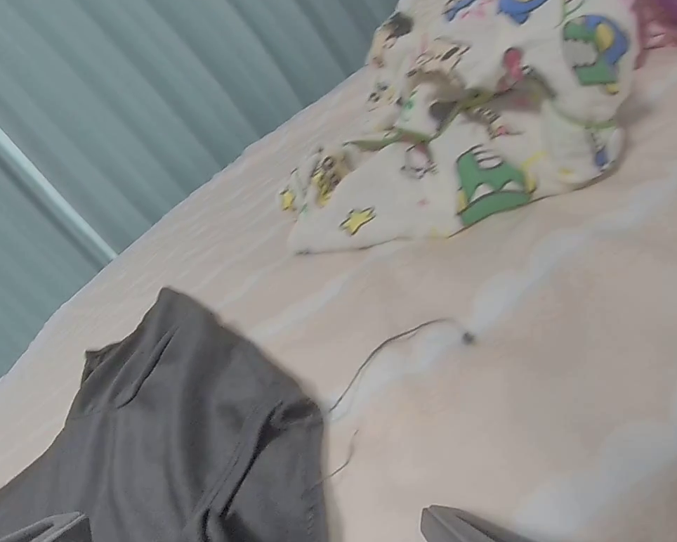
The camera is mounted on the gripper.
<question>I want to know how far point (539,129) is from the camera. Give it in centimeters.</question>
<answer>About 18.3 cm.</answer>
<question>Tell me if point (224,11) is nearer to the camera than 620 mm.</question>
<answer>No.</answer>
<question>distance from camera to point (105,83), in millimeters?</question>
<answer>About 1184 mm.</answer>
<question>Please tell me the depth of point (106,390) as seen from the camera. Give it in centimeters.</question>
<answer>About 25.9 cm.</answer>
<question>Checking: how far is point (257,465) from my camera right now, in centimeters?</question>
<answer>About 13.0 cm.</answer>
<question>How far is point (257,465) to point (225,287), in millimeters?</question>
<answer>About 200 mm.</answer>
